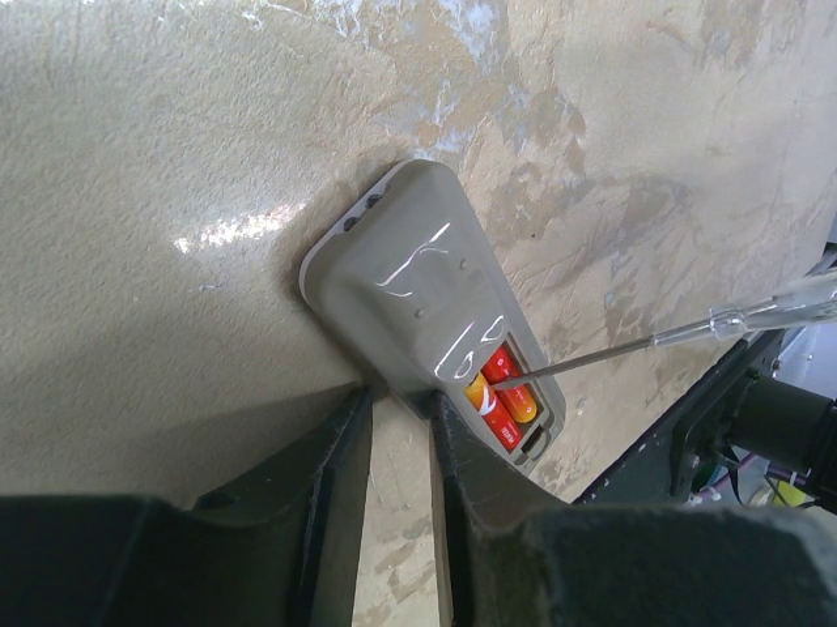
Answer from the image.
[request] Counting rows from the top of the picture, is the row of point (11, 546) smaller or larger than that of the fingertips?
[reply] Larger.
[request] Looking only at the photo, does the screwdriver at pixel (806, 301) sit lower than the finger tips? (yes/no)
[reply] No.
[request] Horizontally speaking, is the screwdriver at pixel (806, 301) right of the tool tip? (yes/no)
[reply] Yes.
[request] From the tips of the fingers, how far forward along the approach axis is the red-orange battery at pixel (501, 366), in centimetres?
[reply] 1.6 cm.
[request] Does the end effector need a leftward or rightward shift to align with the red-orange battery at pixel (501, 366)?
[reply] Right.
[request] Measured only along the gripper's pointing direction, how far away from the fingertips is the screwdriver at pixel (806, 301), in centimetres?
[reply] 2.0 cm.
